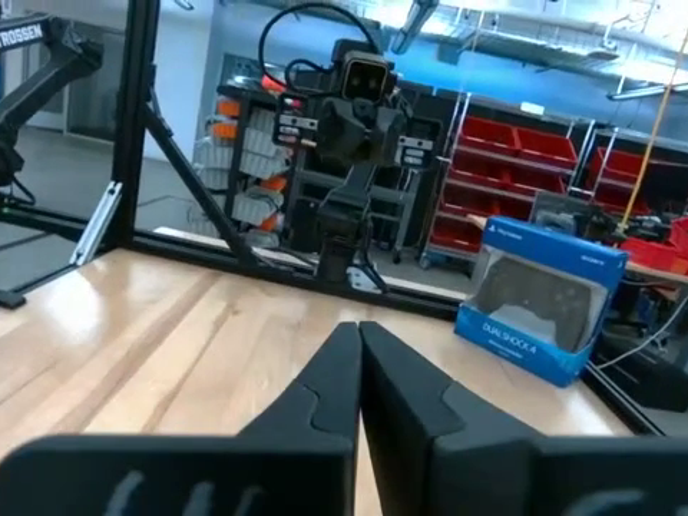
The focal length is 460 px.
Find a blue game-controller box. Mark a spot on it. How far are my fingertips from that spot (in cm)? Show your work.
Where the fingertips would meet: pixel (351, 337), depth ≈ 10.9 cm
Blue game-controller box: pixel (548, 274), depth ≈ 60.2 cm
Ahead = object depth - fingertip depth = 60.2 - 10.9 = 49.3 cm
Right of the fingertips ≈ 30.7 cm
Down from the fingertips ≈ 0.2 cm
Total distance = √(ahead² + right² + down²) = √(49.3² + 30.7² + 0.2²) = 58.1 cm
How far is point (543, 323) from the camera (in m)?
0.617
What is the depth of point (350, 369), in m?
0.077
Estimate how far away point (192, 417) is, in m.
0.387
